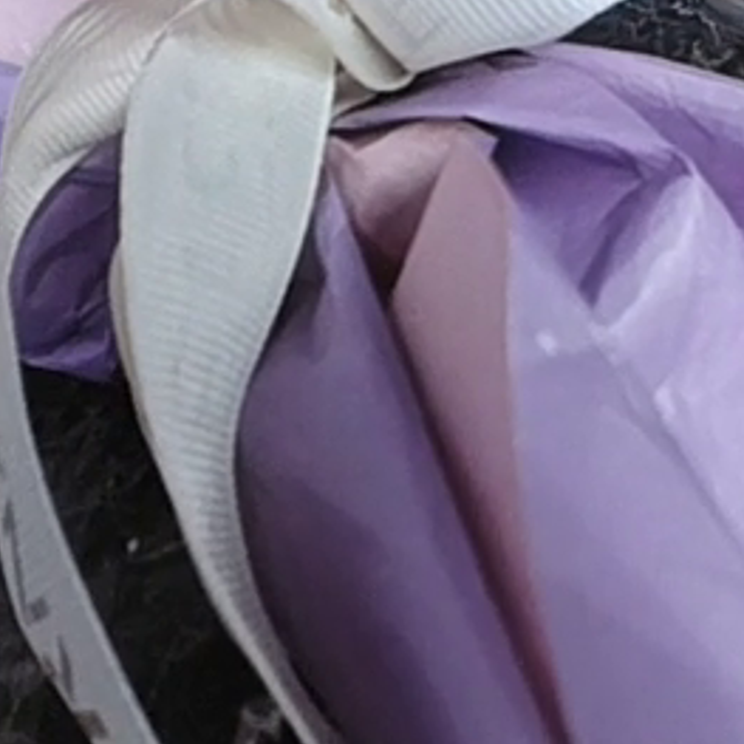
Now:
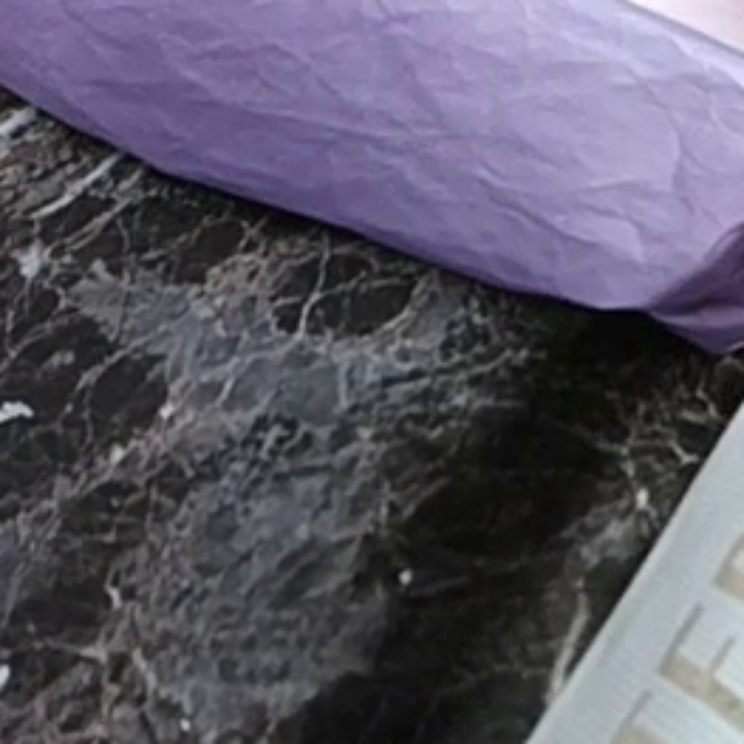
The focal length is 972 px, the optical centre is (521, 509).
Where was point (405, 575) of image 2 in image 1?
[132, 544]
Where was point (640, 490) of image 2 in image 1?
hidden
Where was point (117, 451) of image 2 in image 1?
out of view
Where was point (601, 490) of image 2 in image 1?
hidden
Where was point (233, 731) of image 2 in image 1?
out of view
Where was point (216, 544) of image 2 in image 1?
out of view
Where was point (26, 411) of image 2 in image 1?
out of view
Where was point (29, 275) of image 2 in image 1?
out of view
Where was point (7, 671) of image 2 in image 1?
out of view
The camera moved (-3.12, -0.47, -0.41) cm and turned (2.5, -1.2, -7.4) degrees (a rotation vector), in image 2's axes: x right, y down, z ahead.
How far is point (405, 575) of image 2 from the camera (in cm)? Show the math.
Match in image 1: (132, 544)
Lens distortion: too large to triangulate
Depth by eye ≈ 11.6 cm
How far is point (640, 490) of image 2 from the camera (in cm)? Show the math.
Match in image 1: hidden, so can't triangulate
Depth by eye ≈ 12.7 cm
